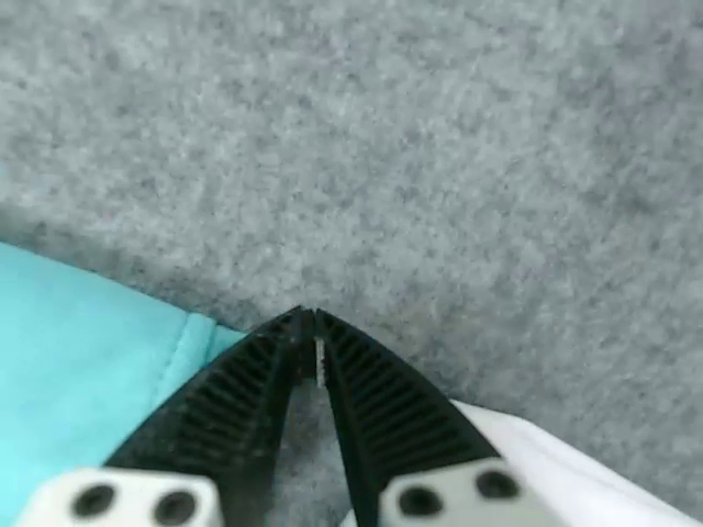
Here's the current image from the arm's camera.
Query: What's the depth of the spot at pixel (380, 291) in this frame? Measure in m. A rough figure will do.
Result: 0.12
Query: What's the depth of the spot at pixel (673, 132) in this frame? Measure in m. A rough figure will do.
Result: 0.12
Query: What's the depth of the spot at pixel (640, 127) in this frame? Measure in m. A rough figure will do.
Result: 0.12
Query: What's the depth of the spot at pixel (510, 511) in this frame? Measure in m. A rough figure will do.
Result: 0.07
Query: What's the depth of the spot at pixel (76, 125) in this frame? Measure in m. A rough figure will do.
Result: 0.11
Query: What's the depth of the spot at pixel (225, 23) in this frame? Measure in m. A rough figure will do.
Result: 0.11
